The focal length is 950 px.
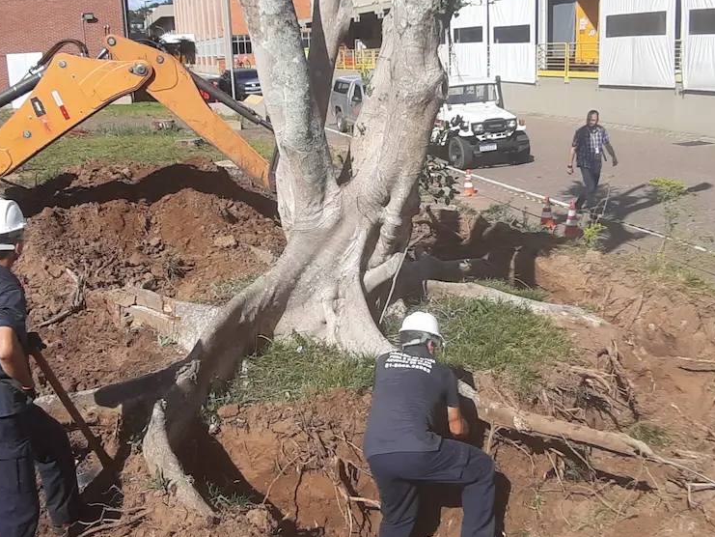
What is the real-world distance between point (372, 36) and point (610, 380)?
40.8 meters

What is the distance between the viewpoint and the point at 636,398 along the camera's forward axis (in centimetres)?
660

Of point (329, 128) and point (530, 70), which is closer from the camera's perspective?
point (329, 128)

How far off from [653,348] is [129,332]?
4.12 meters

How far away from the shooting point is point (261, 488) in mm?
5912

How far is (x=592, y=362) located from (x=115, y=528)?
11.3 feet

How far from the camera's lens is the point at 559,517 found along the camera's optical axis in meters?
5.63

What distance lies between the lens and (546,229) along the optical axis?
11.6m

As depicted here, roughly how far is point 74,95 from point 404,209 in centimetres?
380

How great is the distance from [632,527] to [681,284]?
11.6 feet

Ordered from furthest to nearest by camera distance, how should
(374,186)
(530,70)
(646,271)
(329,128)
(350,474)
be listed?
(530,70)
(329,128)
(646,271)
(374,186)
(350,474)

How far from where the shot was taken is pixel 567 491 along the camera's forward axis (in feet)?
19.0

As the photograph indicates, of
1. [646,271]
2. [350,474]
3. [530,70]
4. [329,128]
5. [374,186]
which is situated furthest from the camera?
[530,70]

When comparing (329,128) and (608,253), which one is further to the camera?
(329,128)

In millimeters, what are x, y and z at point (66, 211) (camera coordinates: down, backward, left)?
(-573, -9611, 2947)

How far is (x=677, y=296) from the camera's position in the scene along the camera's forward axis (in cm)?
802

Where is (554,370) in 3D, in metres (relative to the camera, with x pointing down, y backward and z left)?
(0.71, -6.56, -1.37)

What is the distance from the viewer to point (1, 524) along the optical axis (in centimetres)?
460

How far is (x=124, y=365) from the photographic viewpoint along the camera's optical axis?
6930mm

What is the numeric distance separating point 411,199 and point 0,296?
3.54 meters

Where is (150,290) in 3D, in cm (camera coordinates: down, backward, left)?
(18, -813, 177)

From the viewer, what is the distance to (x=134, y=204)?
390 inches

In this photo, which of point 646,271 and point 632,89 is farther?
point 632,89
